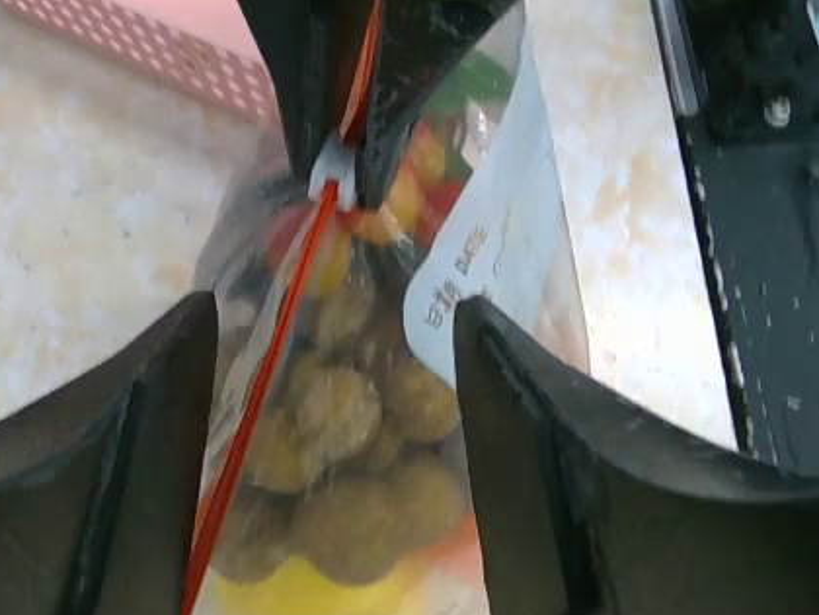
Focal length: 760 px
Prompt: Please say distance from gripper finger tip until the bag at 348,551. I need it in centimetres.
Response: ~8.0 cm

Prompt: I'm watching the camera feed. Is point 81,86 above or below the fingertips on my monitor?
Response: above

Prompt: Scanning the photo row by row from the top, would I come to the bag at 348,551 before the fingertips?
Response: no

